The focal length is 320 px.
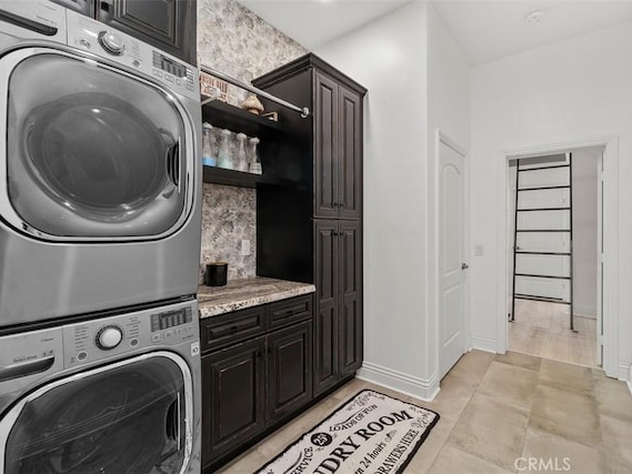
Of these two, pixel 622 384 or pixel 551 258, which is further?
pixel 551 258

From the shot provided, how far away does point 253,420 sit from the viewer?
70.2 inches

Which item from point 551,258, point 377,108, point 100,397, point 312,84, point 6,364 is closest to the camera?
point 6,364

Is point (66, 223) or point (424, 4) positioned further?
point (424, 4)

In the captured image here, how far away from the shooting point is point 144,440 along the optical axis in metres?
1.19

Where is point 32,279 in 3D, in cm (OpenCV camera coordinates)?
(-83, 12, 92)

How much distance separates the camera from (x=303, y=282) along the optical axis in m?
2.27

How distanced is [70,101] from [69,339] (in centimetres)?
74

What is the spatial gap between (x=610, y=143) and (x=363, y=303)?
260cm

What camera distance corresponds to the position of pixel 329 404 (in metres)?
2.34

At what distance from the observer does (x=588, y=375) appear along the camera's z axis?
279 centimetres

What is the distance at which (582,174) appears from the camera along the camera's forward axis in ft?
15.8

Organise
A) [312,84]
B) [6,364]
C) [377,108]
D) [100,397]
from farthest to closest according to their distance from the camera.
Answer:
[377,108]
[312,84]
[100,397]
[6,364]

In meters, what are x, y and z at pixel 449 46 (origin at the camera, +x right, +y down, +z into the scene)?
(1.22, -1.74, 2.87)

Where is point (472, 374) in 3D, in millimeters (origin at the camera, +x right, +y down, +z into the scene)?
(1419, 1247, 2843)

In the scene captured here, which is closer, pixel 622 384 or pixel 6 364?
pixel 6 364

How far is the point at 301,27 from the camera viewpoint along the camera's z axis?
2801mm

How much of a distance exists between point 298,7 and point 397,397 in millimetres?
3214

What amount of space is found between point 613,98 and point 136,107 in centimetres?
375

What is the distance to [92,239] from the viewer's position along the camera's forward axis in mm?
1025

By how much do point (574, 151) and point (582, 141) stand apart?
0.15m

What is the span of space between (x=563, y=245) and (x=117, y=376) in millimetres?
6097

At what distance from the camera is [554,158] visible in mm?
4733
